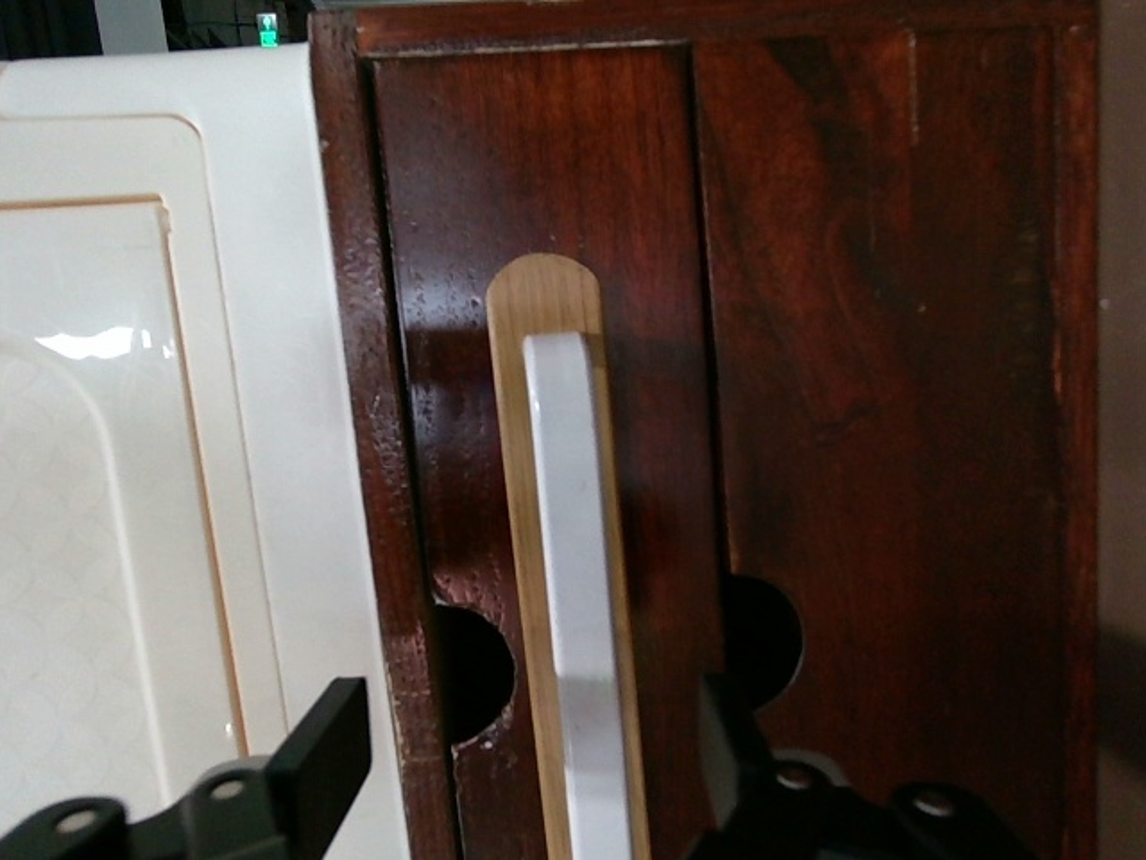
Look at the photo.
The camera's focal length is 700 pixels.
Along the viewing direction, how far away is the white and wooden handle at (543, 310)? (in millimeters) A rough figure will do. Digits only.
176
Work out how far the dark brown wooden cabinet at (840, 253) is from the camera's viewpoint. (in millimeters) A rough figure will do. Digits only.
183
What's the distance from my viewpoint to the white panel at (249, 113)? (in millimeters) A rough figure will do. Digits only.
169
